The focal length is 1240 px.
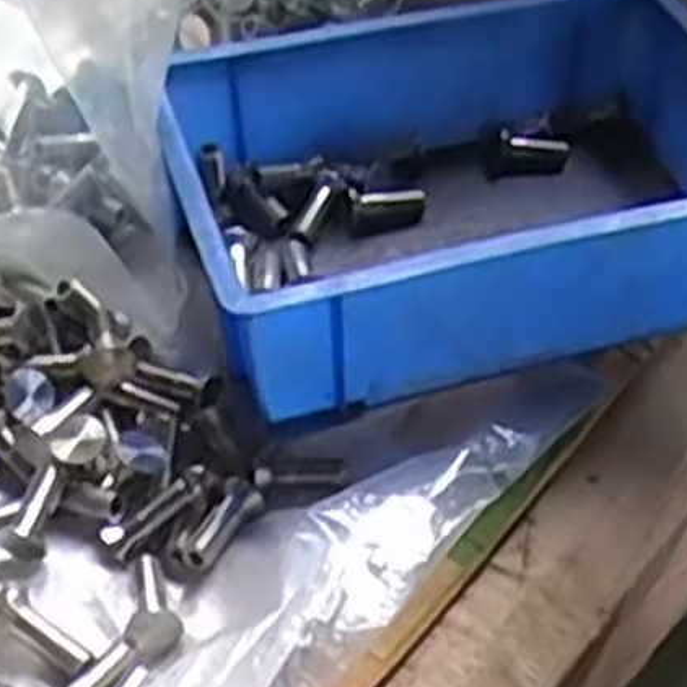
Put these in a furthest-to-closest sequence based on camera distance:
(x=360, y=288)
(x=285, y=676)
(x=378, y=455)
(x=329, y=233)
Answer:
(x=329, y=233) > (x=378, y=455) > (x=360, y=288) > (x=285, y=676)

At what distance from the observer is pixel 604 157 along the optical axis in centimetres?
60.8

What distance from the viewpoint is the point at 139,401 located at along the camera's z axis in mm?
500

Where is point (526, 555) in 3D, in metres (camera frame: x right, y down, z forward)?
(0.070, 0.082, 0.473)

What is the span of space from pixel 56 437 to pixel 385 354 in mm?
125

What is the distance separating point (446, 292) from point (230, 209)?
5.98 inches

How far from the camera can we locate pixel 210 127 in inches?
21.79

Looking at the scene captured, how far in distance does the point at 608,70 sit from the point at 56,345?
28.8cm

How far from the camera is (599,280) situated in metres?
0.478

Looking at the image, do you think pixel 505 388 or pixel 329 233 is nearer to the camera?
pixel 505 388

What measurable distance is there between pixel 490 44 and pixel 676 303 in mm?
156

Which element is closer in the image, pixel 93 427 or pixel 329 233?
pixel 93 427

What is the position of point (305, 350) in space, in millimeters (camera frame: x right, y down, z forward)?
(-14, 3, 448)

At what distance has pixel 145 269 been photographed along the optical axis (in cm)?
55.5

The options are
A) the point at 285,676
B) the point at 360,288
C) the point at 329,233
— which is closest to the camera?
the point at 285,676

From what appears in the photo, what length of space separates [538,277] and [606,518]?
0.343 feet

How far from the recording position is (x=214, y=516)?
46.5cm

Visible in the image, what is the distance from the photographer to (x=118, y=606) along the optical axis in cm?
44.6

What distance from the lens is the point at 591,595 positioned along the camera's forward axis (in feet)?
1.580

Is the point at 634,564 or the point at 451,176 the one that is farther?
the point at 451,176

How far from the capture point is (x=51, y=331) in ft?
1.673

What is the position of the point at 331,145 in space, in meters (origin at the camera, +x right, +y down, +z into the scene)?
(-0.006, -0.092, 0.581)

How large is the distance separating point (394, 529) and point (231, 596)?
0.062 meters
